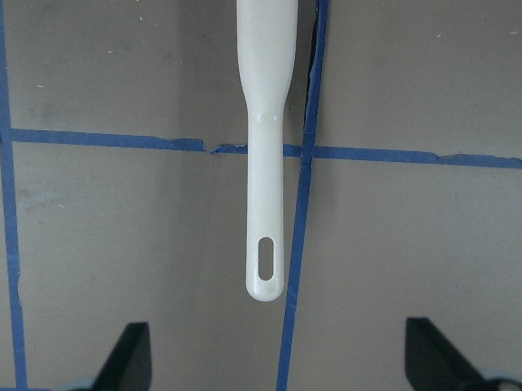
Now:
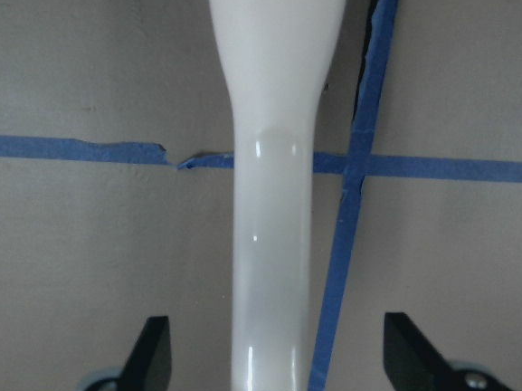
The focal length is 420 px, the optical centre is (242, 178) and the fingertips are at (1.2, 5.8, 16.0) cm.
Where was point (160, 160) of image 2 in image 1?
[200, 148]
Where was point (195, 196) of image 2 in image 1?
[219, 170]
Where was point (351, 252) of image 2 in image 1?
[307, 204]
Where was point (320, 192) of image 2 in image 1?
[288, 168]
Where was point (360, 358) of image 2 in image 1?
[316, 281]
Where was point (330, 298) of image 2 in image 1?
[297, 235]
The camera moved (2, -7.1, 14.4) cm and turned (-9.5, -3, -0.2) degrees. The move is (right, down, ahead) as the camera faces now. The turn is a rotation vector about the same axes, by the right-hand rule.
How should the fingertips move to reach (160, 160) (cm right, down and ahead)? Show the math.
Match in image 1: (200, 148)
Lens distortion: small
Without the rotation = (200, 148) rotated by (9.5, 3, 0.2) degrees = (222, 77)
Parallax in y = 77 - 160 = -83 px
Pixels from centre = 77 - 178 = -101 px
Depth = (focal length * move down - pixels from centre * move ahead) / parallax = (420 * (-7.1) - (-101) * 14.4) / (-83) = (-2982 - (-1454.4)) / (-83) = -1527.6 / (-83) = 18.4 cm
Right of the camera = (x - centre x) * depth / focal length = (160 - 242) * 18.4 / 420 = -3.6 cm
Down from the camera = (y - centre y) * depth / focal length = (160 - 178) * 18.4 / 420 = -0.8 cm
From the fingertips = (right, down, depth) - fingertips = (-3.6, -0.8, 18.4) - (1.2, 5.8, 16.0) = (-4.8, -6.6, 2.4) cm
Between the fingers? no
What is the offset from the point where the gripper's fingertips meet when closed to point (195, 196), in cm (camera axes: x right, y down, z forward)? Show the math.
Match in image 1: (219, 170)
Lens distortion: small
Without the rotation = (219, 170) rotated by (9.5, 3, 0.2) degrees = (241, 99)
Parallax in y = 99 - 196 = -97 px
Pixels from centre = 99 - 178 = -79 px
Depth = (focal length * move down - pixels from centre * move ahead) / parallax = (420 * (-7.1) - (-79) * 14.4) / (-97) = (-2982 - (-1137.6)) / (-97) = -1844.4 / (-97) = 19.0 cm
Right of the camera = (x - centre x) * depth / focal length = (195 - 242) * 19.0 / 420 = -2.1 cm
Down from the camera = (y - centre y) * depth / focal length = (196 - 178) * 19.0 / 420 = 0.8 cm
From the fingertips = (right, down, depth) - fingertips = (-2.1, 0.8, 19.0) - (1.2, 5.8, 16.0) = (-3.3, -5.0, 3.0) cm
Between the fingers? no
